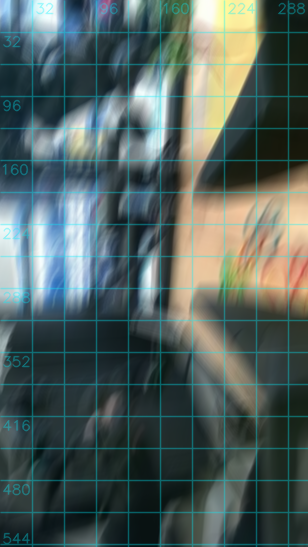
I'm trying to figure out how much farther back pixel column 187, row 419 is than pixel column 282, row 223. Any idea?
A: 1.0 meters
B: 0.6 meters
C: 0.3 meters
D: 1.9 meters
D
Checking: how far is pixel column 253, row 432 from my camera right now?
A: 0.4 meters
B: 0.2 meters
A
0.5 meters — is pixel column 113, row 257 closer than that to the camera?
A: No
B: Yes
A
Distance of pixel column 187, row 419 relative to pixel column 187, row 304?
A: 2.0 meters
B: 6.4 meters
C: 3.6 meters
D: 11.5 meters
A
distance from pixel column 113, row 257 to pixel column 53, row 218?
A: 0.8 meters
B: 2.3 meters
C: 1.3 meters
B
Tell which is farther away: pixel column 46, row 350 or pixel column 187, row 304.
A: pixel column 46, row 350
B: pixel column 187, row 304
A
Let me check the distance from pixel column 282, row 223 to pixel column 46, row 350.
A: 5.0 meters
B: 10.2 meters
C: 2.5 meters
C
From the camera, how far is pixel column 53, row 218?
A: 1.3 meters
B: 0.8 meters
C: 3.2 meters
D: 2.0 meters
C
